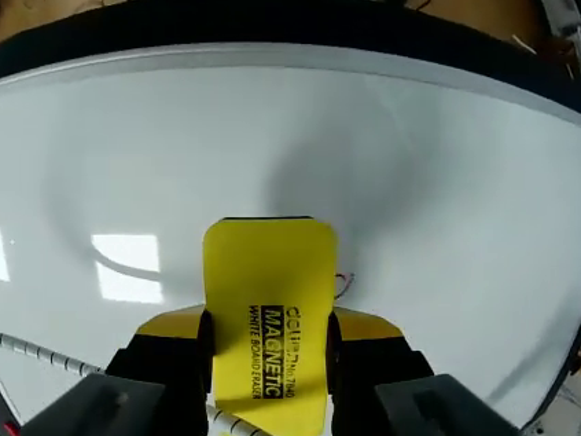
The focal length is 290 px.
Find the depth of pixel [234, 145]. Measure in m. 0.168 m
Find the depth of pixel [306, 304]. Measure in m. 0.096 m
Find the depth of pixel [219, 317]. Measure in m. 0.094 m
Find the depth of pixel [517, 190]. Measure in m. 0.205 m
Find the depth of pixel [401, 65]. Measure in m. 0.172 m
